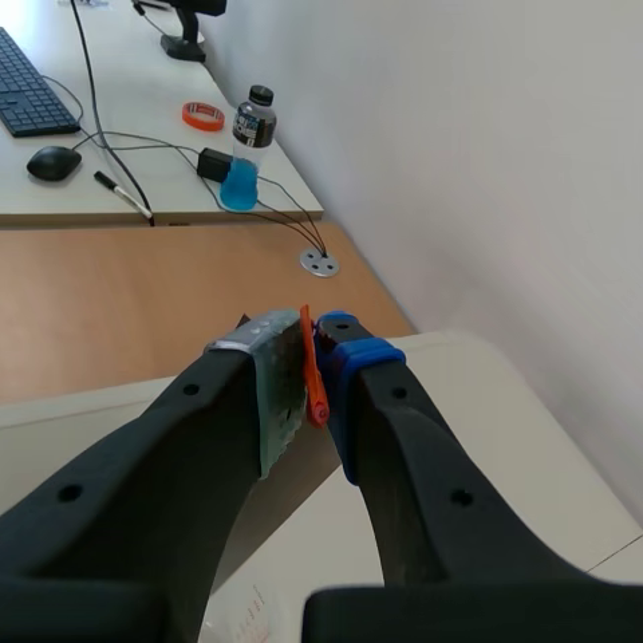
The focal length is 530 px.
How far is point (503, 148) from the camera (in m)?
0.72
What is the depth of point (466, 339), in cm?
59.2
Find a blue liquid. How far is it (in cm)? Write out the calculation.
Position in the image: (239, 193)
Edges: (239, 158), (239, 209)
Span in pixels = 209 - 158 = 51 px
True span ≈ 9.2 cm
Depth = focal length · true span / span in pixels = 530 · 9.2 / 51 = 95.6 cm
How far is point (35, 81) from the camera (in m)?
1.02
